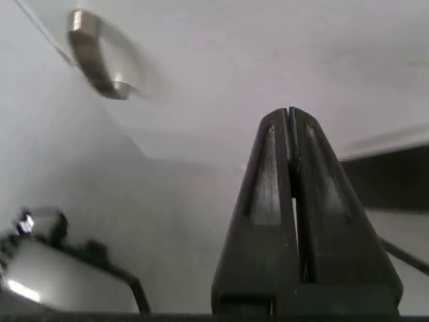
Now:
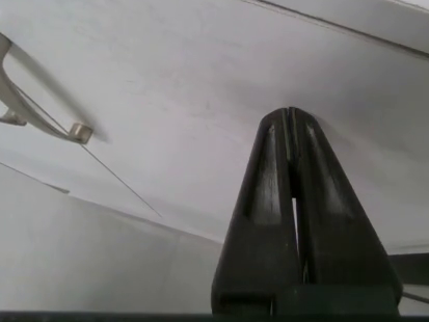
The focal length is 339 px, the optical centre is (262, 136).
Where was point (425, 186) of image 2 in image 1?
[420, 87]
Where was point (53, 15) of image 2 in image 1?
out of view
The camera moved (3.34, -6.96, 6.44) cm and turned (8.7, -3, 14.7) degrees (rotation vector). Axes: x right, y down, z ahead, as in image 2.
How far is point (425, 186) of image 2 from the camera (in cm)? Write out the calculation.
Match in image 1: (420, 87)
Lens distortion: small
Without the rotation = (420, 87) rotated by (-8.7, 3, -14.7) degrees = (427, 97)
Disparity in y = 97 - 186 = -89 px
Pixels from centre = 97 - 136 = -39 px
Depth = (focal length · move down - pixels from centre · move ahead) / disparity = (339 · (-6.96) - (-39) · 6.44) / (-89) = (-2359.44 - (-251.16)) / (-89) = -2108.28 / (-89) = 23.7 cm
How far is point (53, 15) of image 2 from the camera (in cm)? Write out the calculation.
Match in image 1: out of view, so can't triangulate
Depth by eye ≈ 17.0 cm
